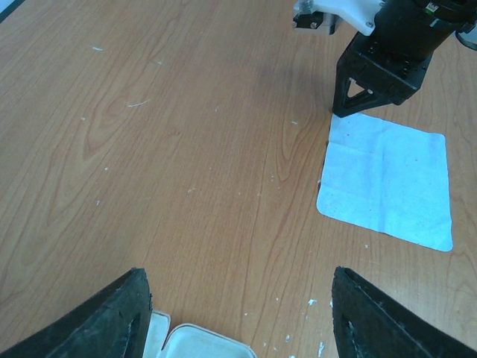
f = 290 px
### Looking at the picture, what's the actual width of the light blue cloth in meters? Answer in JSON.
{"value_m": 0.136}

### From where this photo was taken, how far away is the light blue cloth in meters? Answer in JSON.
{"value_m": 0.305}

